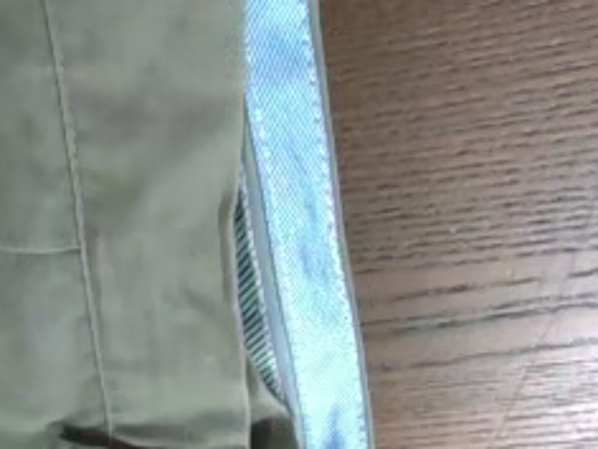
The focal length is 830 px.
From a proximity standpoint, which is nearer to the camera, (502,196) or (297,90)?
(297,90)

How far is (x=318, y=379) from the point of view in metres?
0.20

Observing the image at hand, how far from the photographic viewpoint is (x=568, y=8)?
18.5 centimetres

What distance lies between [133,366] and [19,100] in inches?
2.62

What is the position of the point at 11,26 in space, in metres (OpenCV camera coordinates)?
(-0.058, -0.041, 0.162)

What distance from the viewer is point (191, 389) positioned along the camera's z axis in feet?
0.63

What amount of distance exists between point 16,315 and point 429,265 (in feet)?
0.32

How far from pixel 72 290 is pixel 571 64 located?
0.12m

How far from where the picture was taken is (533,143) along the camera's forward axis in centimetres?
19.6

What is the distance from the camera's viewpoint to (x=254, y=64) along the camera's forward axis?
0.554 ft

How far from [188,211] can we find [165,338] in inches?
1.23

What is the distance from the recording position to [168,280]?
0.597 feet

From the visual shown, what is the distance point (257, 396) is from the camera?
0.20 m

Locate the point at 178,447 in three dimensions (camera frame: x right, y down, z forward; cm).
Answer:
(-2.9, 5.5, 19.8)

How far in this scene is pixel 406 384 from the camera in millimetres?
220

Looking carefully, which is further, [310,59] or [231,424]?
[231,424]

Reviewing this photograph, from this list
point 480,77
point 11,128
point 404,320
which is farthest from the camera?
point 404,320

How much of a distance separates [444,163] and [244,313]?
55 millimetres

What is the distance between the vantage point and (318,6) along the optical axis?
17.7 centimetres

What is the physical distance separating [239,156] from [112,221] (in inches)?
1.21

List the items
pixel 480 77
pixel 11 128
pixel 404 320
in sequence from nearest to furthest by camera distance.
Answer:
pixel 11 128, pixel 480 77, pixel 404 320

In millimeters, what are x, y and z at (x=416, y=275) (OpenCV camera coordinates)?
(27, 12, 208)
